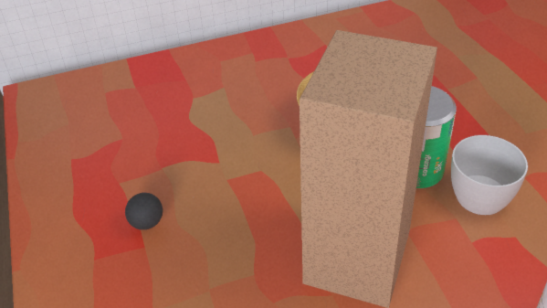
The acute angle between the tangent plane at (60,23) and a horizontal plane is 90 deg.
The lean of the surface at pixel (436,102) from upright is 90 deg.
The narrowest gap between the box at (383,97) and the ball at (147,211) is 17.9 centimeters.
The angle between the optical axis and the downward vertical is 46 deg.
